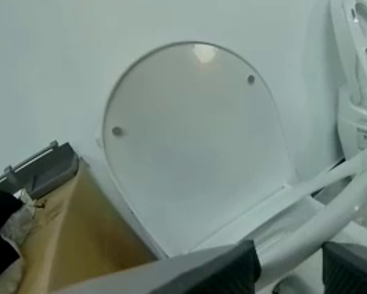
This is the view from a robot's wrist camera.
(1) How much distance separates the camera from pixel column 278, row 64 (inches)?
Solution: Pixel column 278, row 64 sits about 26.3in away.
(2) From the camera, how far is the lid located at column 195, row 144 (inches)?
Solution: The depth is 16.6in.
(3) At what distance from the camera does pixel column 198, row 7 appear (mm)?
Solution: It's about 563mm away.
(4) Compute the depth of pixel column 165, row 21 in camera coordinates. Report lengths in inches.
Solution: 21.9in or so.
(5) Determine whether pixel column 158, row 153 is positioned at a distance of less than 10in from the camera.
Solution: Nope
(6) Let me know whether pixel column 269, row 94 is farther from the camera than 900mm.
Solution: Nope
